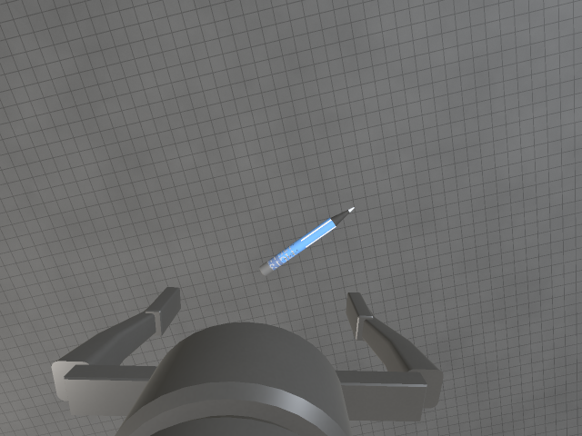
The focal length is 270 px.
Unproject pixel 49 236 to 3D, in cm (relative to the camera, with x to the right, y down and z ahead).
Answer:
(-21.7, 1.7, 24.1)

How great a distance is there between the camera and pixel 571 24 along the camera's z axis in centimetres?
21.3

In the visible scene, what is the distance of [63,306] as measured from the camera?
0.836ft

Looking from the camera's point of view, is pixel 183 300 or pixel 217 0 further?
pixel 183 300

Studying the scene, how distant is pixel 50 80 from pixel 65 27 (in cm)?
4.2

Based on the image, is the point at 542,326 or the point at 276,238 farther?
the point at 542,326

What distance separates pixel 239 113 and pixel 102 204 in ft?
0.477

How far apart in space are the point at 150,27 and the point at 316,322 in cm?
29.0

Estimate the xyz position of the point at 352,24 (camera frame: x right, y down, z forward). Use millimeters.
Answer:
(48, -153, 211)

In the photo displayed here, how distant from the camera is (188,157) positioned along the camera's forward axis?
9.02 inches

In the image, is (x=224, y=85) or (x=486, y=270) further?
(x=486, y=270)

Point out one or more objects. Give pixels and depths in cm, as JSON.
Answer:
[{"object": "pen", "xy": [303, 242], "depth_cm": 23.5}]

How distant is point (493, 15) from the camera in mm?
211

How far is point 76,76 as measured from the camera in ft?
0.705

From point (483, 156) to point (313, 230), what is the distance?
0.161 m

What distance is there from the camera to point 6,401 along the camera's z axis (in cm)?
27.5

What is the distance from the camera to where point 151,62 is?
0.701 feet

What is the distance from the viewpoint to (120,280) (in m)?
0.250
